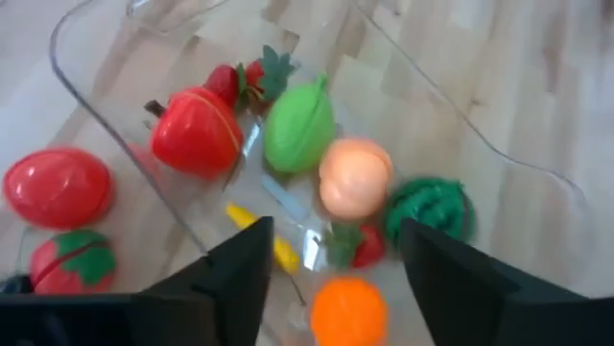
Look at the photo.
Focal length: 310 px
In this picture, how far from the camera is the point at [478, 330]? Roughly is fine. ~65 mm
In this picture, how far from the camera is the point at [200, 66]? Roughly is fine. ~266 mm
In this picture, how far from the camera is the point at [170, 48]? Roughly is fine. ~266 mm
